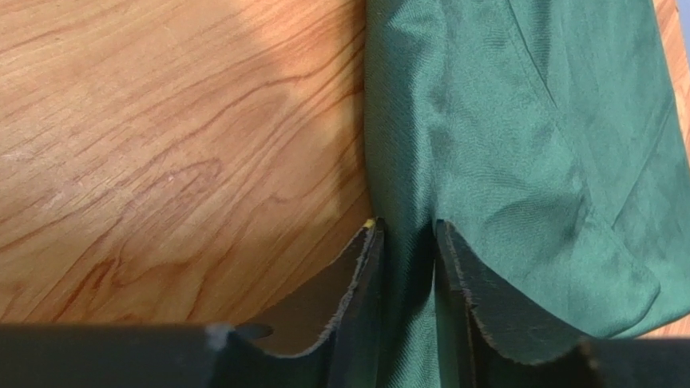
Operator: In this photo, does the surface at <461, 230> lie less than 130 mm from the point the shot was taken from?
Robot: No
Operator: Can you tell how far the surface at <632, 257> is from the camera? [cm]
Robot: 27.0 cm or so.
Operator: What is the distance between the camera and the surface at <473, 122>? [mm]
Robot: 181 mm, roughly.
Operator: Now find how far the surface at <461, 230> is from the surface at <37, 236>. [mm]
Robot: Around 122 mm.
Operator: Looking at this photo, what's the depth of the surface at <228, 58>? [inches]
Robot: Around 4.9 in.
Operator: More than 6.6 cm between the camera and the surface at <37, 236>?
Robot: Yes
